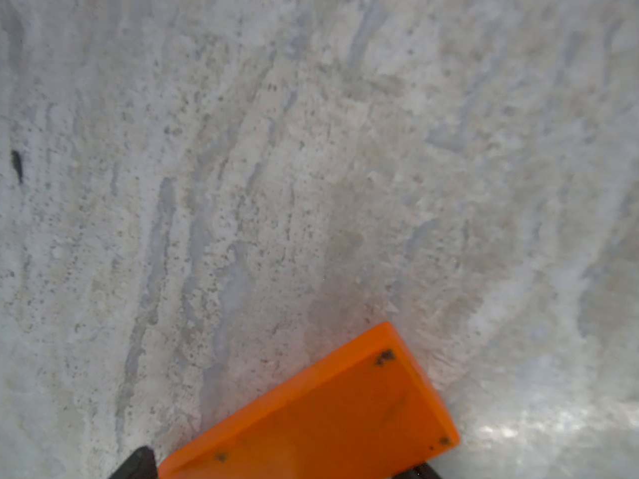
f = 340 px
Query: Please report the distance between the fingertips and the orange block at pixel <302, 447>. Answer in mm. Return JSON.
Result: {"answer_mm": 14}
